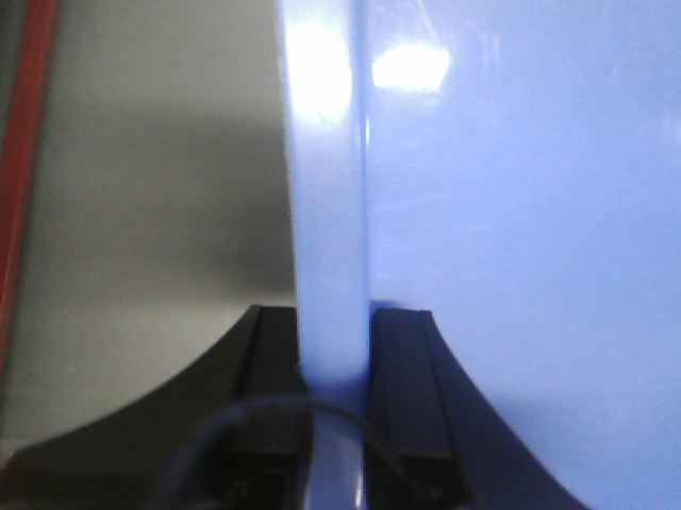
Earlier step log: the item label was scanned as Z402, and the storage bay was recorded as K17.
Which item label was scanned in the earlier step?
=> Z402
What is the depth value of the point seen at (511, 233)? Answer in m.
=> 0.150
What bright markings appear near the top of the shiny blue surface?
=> White glare spots
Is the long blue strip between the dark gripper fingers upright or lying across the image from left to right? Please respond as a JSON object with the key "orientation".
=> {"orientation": "upright"}
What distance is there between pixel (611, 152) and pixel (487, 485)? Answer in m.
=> 0.112
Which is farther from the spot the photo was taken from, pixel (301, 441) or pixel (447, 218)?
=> pixel (447, 218)
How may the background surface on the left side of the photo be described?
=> A plain, blurry greyish surface
